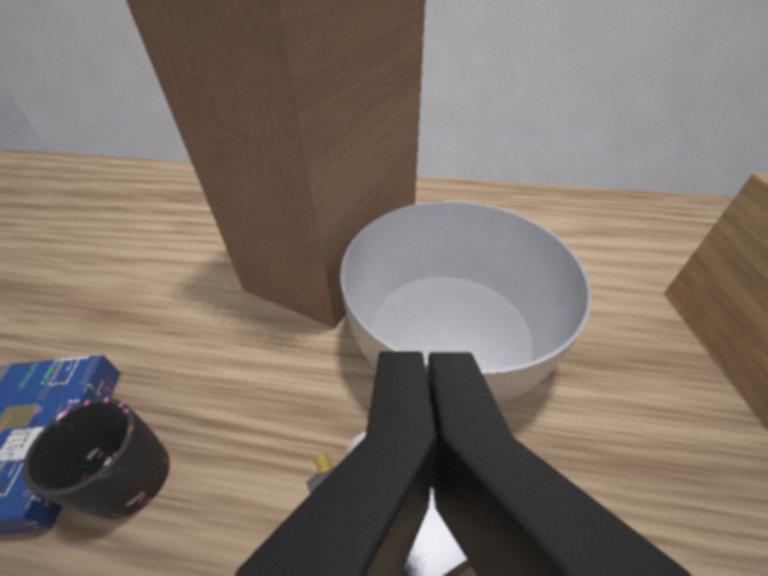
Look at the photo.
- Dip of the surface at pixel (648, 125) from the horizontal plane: 90°
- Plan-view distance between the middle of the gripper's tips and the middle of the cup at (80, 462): 157 mm
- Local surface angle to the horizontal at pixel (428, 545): 0°
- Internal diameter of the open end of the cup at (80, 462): 42 mm
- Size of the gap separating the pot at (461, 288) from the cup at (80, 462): 118 mm
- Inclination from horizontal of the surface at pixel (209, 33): 90°
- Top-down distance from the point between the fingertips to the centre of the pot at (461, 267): 130 mm
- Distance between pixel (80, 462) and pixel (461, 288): 264 mm
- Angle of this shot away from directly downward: 44°
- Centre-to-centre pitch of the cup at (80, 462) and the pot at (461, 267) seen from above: 214 mm
